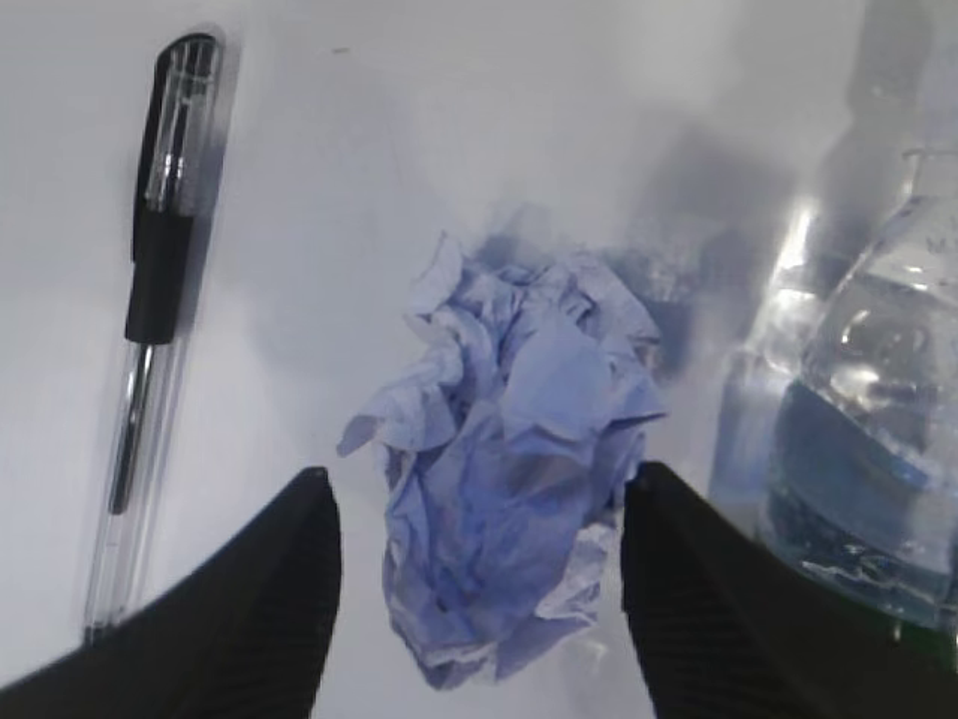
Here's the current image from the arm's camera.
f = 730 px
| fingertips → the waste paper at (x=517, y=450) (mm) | 9 |
